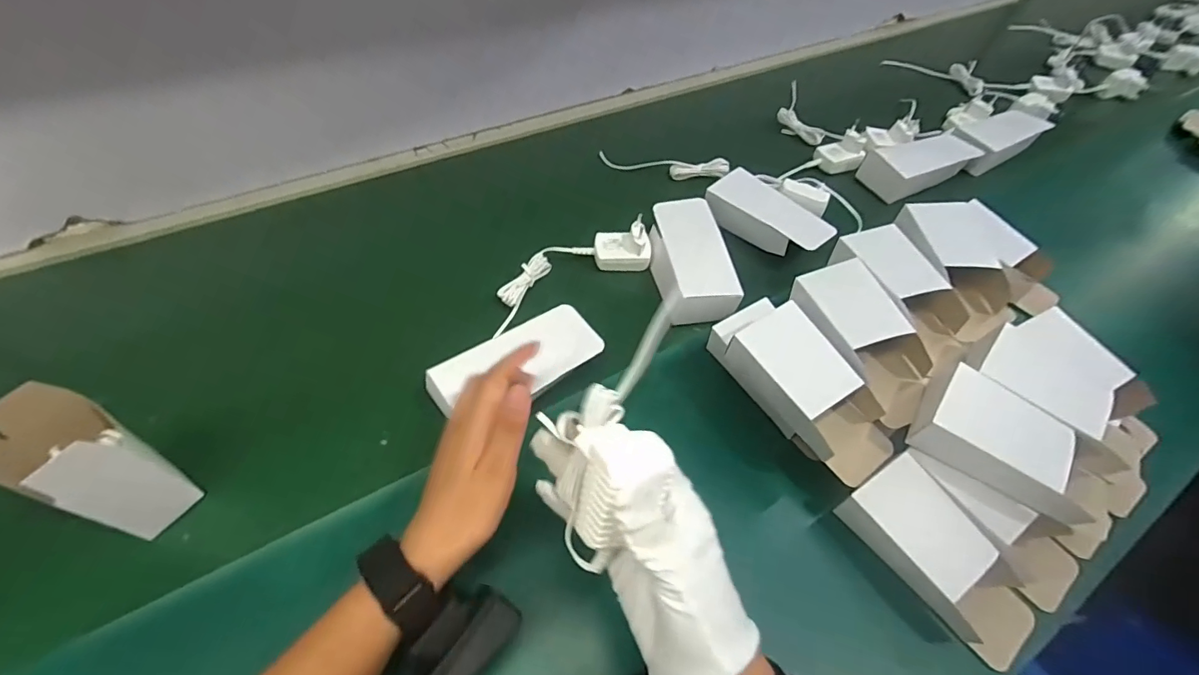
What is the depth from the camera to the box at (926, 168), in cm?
68.0
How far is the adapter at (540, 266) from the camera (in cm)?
53.0
